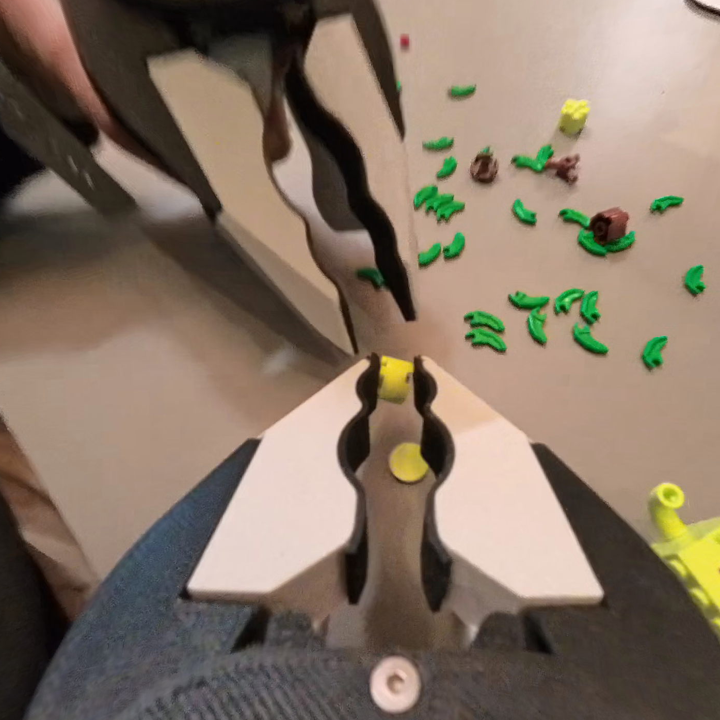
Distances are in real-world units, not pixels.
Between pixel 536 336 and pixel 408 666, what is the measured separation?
16.4 centimetres

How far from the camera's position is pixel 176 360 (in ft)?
0.67

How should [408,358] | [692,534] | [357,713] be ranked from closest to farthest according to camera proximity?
[357,713], [692,534], [408,358]

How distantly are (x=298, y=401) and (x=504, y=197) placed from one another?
0.535ft

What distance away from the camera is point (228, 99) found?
5.44 inches

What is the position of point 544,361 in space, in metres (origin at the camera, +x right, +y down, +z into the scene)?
(0.084, 0.001, 0.182)

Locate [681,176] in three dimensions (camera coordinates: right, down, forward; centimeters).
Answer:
(18.4, -10.4, 23.2)

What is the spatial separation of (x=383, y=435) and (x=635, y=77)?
0.30 m

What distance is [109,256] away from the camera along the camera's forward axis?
0.803 ft

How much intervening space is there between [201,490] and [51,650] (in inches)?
4.33

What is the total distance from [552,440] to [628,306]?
0.08 metres

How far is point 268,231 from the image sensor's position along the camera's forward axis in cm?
14.2

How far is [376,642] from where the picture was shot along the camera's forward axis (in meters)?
0.14

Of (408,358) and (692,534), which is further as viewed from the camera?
(408,358)

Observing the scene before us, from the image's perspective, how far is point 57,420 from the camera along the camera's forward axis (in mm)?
196

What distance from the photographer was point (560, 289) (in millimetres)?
201

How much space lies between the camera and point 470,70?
303mm

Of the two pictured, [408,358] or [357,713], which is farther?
[408,358]

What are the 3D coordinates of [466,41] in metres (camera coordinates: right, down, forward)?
(0.080, -0.233, 0.323)

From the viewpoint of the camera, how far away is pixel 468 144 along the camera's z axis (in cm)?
26.4

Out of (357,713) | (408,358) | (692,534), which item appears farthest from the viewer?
(408,358)

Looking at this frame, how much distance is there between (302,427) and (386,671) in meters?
0.06
